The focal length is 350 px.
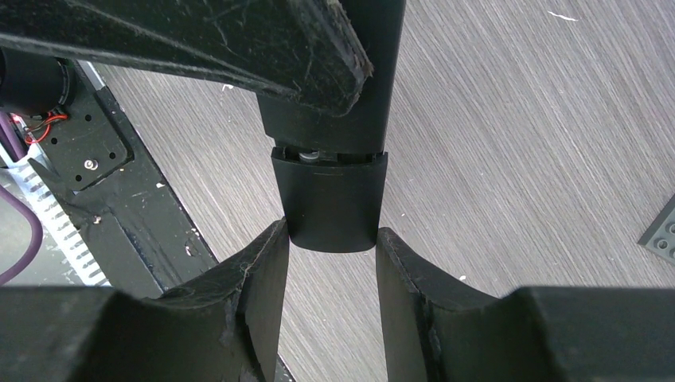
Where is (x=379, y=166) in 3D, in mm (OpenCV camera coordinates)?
(14, -9, 119)

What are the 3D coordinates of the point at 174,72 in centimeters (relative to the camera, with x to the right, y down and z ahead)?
(-3.6, -2.6, 7.4)

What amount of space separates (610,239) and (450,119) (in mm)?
178

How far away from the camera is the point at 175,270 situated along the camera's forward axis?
0.329 metres

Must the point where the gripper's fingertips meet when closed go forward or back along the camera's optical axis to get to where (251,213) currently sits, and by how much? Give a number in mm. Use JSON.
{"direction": "forward", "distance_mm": 171}

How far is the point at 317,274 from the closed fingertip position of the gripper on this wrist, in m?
0.185

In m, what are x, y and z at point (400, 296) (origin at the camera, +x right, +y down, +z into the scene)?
(0.014, 0.024, 0.080)

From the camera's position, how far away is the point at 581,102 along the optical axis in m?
0.294

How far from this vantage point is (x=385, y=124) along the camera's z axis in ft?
0.358

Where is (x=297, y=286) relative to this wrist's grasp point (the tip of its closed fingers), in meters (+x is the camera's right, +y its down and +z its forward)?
(-0.037, 0.072, 0.176)

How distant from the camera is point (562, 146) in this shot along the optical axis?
0.979 feet

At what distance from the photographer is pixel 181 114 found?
0.315 meters

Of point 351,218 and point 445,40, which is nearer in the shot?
point 351,218

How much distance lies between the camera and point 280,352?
13.12 inches

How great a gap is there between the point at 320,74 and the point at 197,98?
0.277m

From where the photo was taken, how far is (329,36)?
0.067m

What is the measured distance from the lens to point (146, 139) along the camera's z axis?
319 mm

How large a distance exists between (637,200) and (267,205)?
1.080ft

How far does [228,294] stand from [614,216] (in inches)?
13.87

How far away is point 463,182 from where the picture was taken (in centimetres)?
30.7

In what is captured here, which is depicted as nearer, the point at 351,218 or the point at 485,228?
the point at 351,218

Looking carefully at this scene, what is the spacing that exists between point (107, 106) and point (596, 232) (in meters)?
0.461

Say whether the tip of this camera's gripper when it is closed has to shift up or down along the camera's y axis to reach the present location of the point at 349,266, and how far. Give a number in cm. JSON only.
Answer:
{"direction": "down", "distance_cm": 5.2}

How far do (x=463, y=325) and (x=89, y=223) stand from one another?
1.243 ft

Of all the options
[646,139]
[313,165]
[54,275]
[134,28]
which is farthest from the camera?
[54,275]

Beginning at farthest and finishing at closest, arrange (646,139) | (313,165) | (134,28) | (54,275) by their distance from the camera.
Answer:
(54,275) → (646,139) → (313,165) → (134,28)

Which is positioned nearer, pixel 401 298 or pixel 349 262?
pixel 401 298
